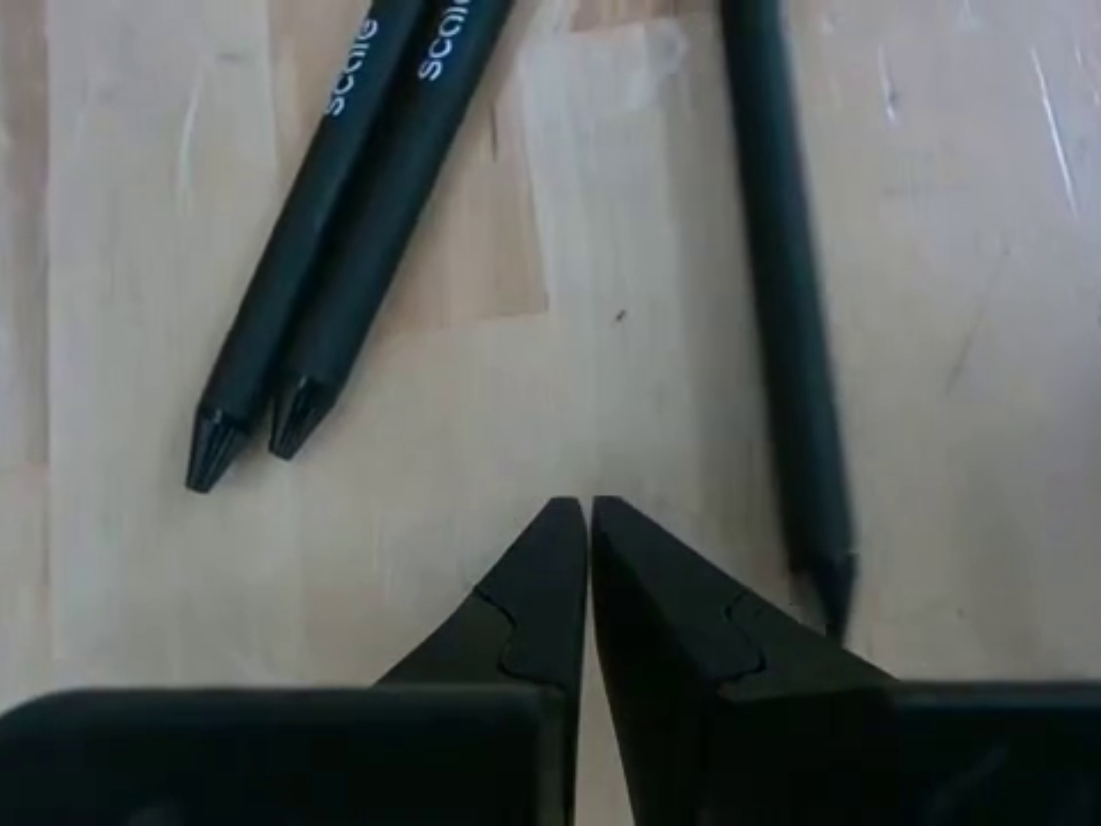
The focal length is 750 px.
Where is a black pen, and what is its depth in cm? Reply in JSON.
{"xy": [411, 147], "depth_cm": 11.8}
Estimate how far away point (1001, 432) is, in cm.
10.8
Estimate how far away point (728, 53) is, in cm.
12.2
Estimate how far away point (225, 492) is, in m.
0.120
